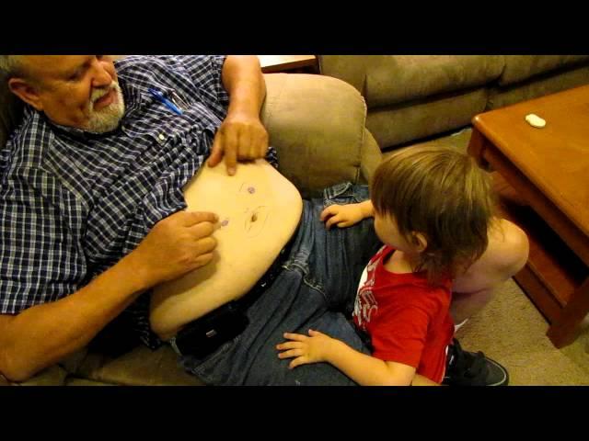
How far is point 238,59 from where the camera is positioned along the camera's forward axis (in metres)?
1.13

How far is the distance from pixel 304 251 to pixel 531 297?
2.94 ft

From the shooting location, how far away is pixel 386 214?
0.79 meters

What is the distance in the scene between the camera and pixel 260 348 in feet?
2.86

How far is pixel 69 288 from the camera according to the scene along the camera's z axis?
835 millimetres

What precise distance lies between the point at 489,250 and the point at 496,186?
901mm

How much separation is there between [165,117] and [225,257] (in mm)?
385

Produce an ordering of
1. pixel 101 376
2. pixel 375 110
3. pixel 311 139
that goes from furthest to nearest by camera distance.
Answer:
pixel 375 110 > pixel 311 139 > pixel 101 376

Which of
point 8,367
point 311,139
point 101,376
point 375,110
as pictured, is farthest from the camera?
point 375,110

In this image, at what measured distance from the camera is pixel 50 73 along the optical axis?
81cm

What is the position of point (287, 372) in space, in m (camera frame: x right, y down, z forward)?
(-0.01, 0.30, 0.83)

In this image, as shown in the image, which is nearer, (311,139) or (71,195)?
(71,195)

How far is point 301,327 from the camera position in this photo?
913 mm

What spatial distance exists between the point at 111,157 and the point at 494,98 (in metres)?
1.70

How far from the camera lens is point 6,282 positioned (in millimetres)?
769

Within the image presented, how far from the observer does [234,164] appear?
999 millimetres

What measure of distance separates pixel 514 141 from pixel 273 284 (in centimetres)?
86

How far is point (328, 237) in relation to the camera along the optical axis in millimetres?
1042

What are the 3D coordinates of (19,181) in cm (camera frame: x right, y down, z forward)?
(-54, -8, 84)

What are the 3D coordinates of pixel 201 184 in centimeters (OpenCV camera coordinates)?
(-21, -8, 98)

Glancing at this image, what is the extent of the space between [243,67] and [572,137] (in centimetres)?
100

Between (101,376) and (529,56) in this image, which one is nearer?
(101,376)

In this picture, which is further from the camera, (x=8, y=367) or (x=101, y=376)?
(x=101, y=376)
